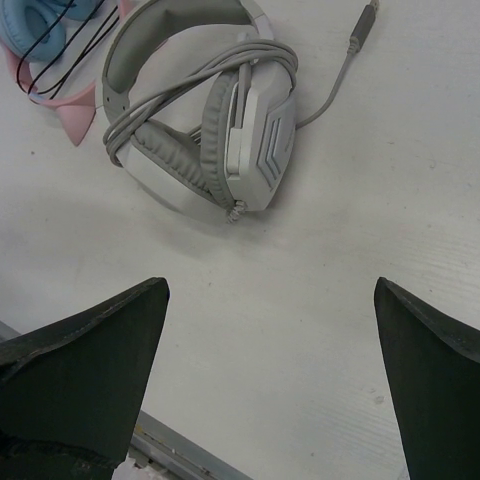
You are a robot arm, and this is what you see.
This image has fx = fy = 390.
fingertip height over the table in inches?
about 7.0 in
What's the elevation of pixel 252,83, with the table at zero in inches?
about 3.5 in
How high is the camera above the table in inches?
about 12.3 in
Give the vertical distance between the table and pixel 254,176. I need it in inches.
about 2.7 in
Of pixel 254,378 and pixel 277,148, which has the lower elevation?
pixel 254,378
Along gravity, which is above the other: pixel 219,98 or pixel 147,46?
pixel 219,98
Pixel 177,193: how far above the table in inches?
about 2.9 in
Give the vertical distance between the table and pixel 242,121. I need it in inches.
about 3.5 in
